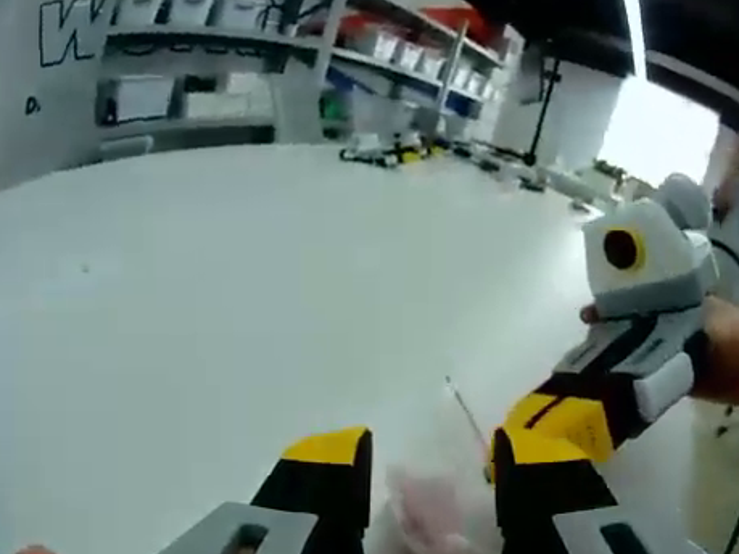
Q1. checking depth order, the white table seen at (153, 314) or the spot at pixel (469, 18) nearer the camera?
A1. That would be the white table seen at (153, 314).

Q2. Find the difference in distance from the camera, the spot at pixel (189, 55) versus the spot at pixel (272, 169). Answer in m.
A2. Estimated 1.17m.

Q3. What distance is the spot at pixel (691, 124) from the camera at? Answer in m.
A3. The camera is 2.69m from the spot at pixel (691, 124).

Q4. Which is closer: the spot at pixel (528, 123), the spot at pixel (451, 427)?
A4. The spot at pixel (451, 427) is closer to the camera.

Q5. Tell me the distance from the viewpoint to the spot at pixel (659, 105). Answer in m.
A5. Its depth is about 2.97m.

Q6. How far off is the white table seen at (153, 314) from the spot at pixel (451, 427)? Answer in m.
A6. About 0.28m apart.

